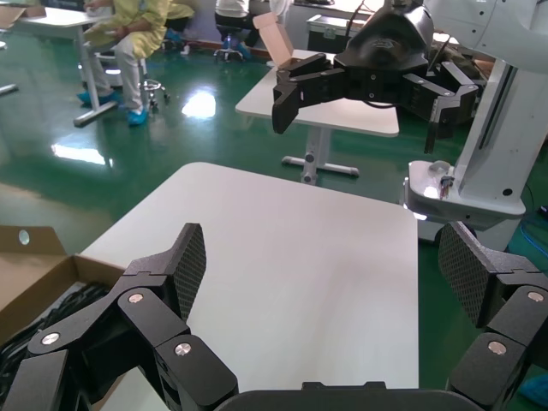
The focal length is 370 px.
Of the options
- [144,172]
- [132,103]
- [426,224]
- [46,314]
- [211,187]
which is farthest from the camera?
[132,103]

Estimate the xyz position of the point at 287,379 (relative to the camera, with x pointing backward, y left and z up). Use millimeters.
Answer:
(-494, -18, -233)

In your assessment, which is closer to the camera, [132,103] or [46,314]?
[46,314]

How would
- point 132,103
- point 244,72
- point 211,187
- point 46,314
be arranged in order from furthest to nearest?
point 244,72 > point 132,103 > point 211,187 > point 46,314

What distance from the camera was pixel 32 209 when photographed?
216.1cm

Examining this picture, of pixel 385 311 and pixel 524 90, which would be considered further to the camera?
pixel 524 90

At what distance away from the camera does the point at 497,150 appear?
5.538 ft

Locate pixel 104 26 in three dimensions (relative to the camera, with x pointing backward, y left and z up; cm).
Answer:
(-294.6, 129.8, 138.3)

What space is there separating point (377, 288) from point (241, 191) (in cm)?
40.1

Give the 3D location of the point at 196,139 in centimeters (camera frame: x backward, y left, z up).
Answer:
(-304.9, 61.9, 53.4)

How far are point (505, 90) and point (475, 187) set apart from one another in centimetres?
47.3

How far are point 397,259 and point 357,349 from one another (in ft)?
0.790

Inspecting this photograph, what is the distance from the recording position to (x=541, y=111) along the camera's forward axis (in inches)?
61.16

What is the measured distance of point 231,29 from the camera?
4892mm

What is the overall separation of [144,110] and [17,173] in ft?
3.813

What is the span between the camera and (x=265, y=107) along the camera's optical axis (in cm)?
142.6

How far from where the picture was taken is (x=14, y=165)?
100.28 inches

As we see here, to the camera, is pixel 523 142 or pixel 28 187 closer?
pixel 523 142

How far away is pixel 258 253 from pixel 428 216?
58.71 inches

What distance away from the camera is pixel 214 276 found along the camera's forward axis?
650mm

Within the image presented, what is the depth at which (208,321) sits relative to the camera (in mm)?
570

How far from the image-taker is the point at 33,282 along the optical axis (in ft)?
1.782

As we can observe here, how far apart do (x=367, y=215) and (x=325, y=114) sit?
0.688 m
